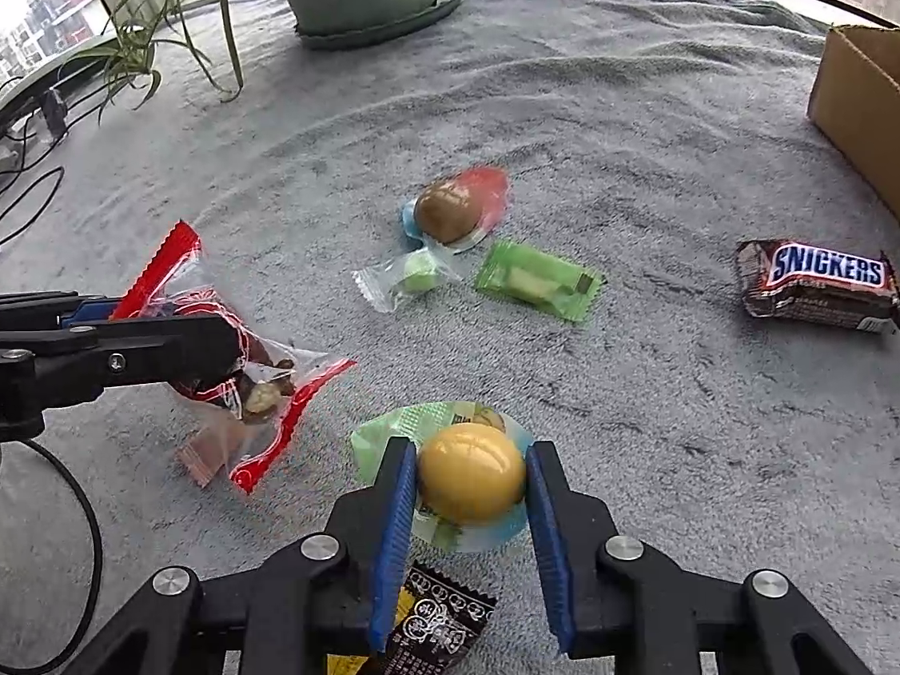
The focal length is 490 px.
Operator: open gripper how much for the brown ball candy at (446, 212) (inches)?
Robot: approx. 1.0 in
Operator: Figure out the length of the green packet at (552, 284). Measure in inches.
Robot: approx. 1.8 in
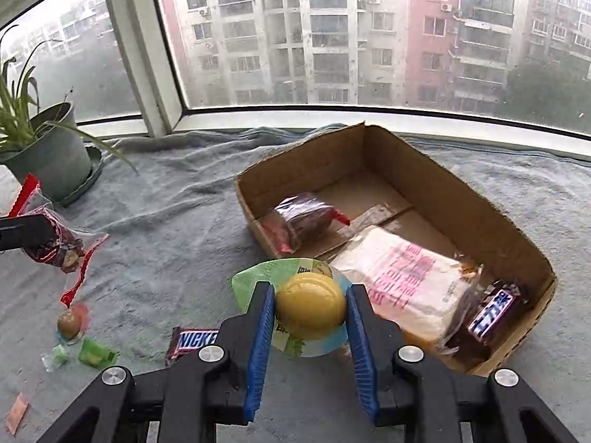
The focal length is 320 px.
Operator: open gripper how much for the round yellow snack at (308, 301) (inches)?
Robot: approx. 1.0 in
